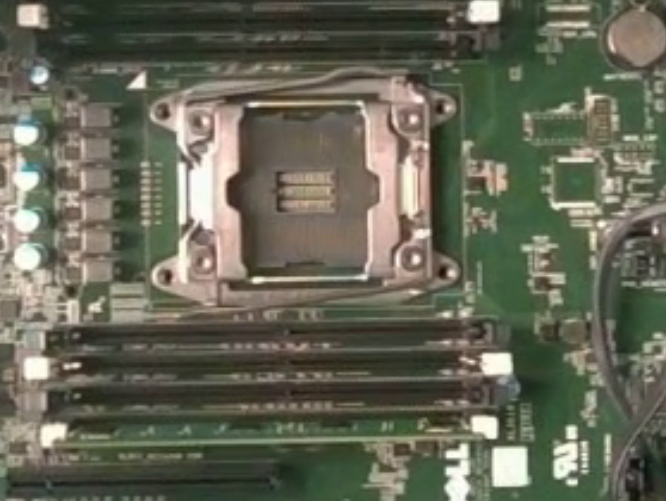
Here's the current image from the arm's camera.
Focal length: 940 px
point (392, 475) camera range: 32.3 cm
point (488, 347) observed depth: 31.5 cm
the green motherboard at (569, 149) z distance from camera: 32.2 cm
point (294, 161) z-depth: 31.7 cm
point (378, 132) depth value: 31.5 cm
